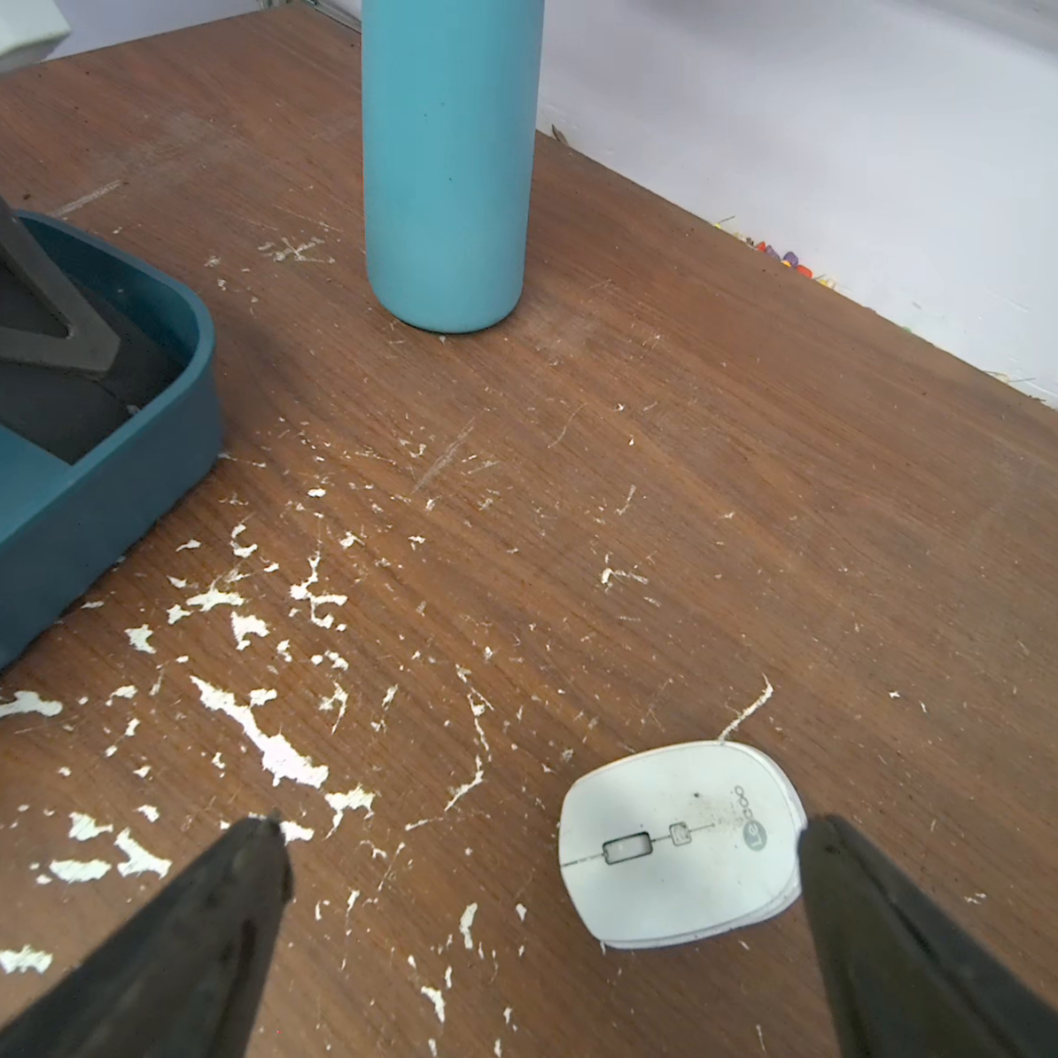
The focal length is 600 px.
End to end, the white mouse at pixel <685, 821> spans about 9 centimeters.
